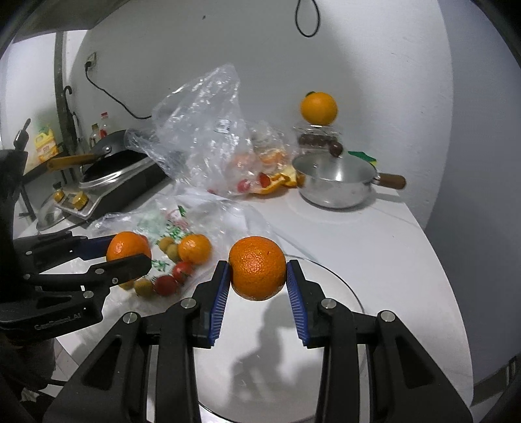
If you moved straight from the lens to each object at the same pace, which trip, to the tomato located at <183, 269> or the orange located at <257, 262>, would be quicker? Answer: The orange
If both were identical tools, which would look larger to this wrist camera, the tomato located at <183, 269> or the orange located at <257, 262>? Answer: The orange
